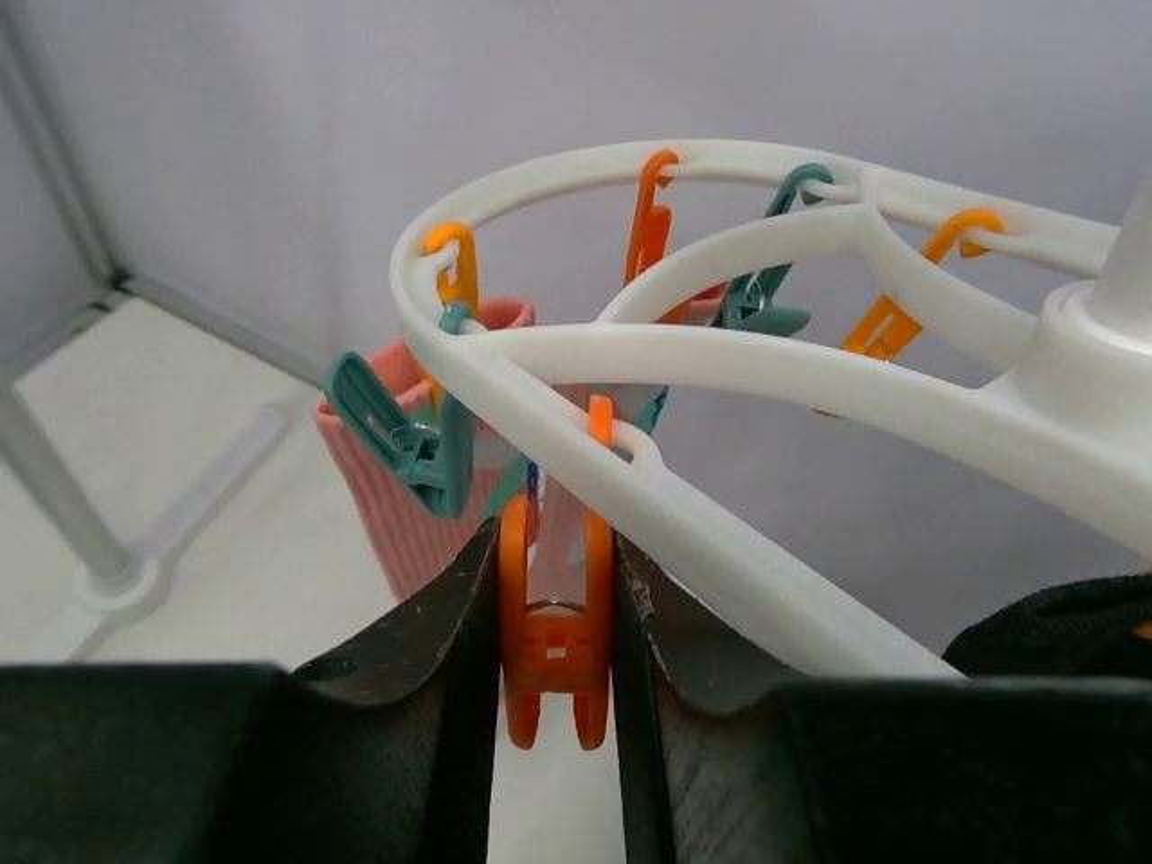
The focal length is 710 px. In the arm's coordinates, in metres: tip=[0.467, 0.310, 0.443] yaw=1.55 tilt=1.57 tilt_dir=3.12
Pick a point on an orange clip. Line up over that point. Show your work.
Orange clip: at (553, 639)
Going straight down, the gripper lands at: (558, 533)
Gap right in the picture ≈ -0.002 m
Gap up in the picture ≈ -0.027 m
Picture right, in the arm's axes = (cos(yaw), sin(yaw)) = (cos(1.55), sin(1.55)) = (0.021, 1.000)
Picture up, in the arm's axes = (-sin(yaw), cos(yaw)) = (-1.000, 0.021)
Move = gap right × picture right + gap up × picture up = -0.002 × (0.021, 1.000) + (-0.027) × (-1.000, 0.021) = (0.027, -0.003) m
Target = tip + move = (0.467, 0.310) + (0.027, -0.003) = (0.494, 0.307) m
Length of the move = √(0.027² + (-0.003)²) = 0.027 m
Lined up to begin with (within 0.02 m)? 0.027 ≥ 0.02, so no
